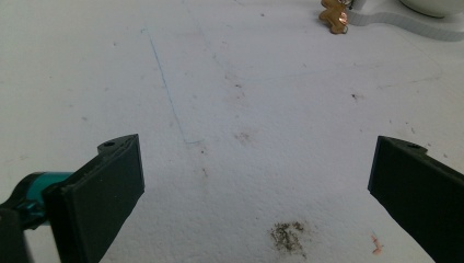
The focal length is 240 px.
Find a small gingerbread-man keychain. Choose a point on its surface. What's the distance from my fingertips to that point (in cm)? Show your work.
Where the fingertips would meet: pixel (252, 147), depth ≈ 11.4 cm
Small gingerbread-man keychain: pixel (333, 14), depth ≈ 30.7 cm
Ahead = object depth − fingertip depth = 30.7 − 11.4 = 19.3 cm
Right of the fingertips ≈ 12.2 cm
Down from the fingertips ≈ -15.9 cm
Distance = √(ahead² + right² + down²) = √(19.3² + 12.2² + (-15.9)²) = 27.8 cm
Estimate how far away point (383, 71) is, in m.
0.268
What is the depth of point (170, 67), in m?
0.212
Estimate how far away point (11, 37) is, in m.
0.203
